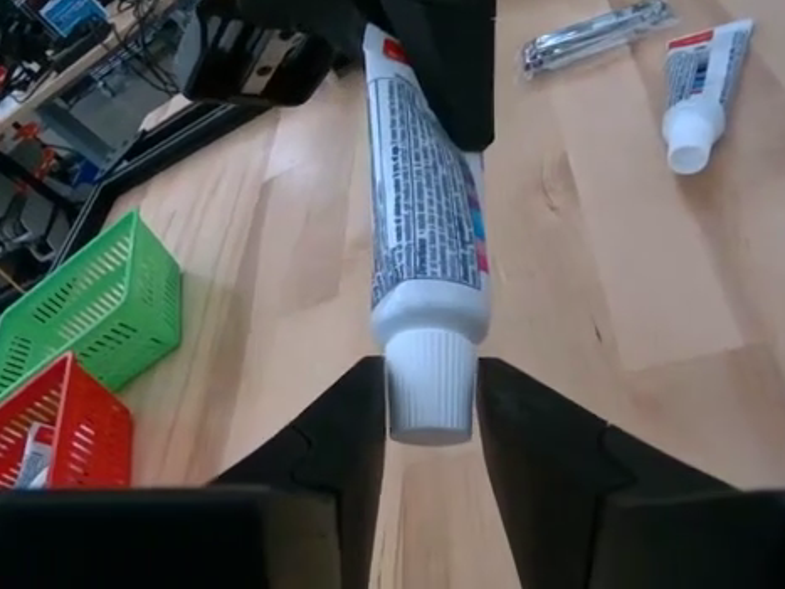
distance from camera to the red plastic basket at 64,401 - 29.8 centimetres
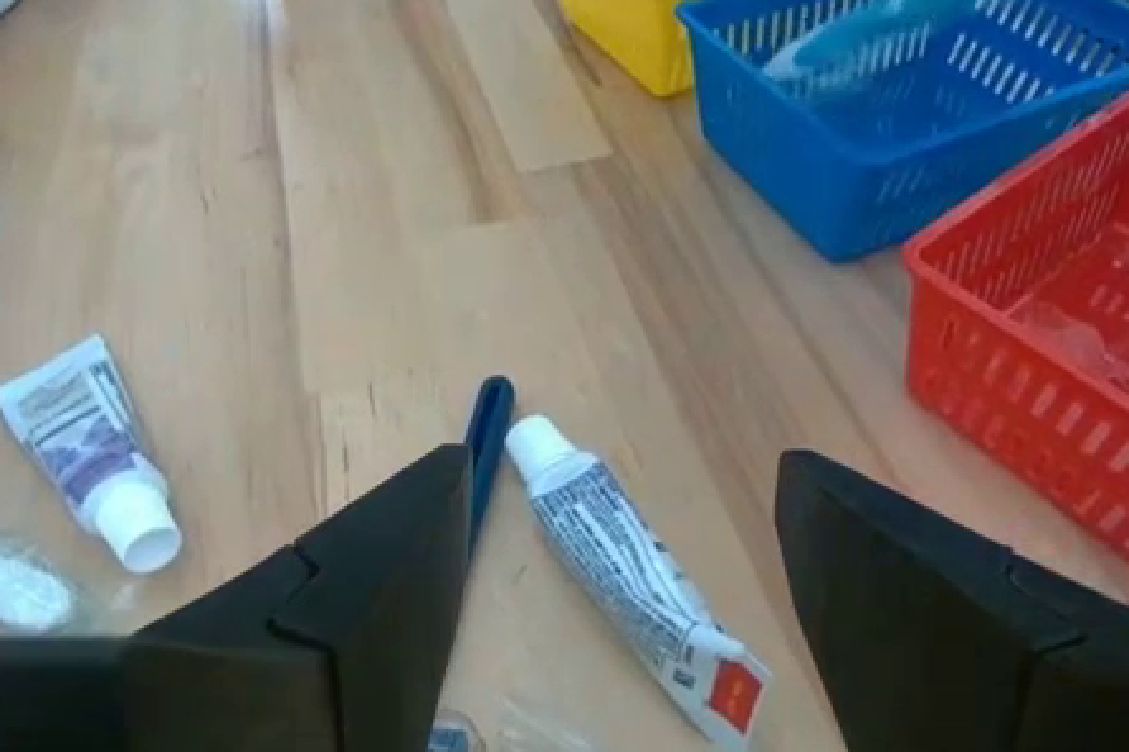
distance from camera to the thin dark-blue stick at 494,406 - 24.9 centimetres
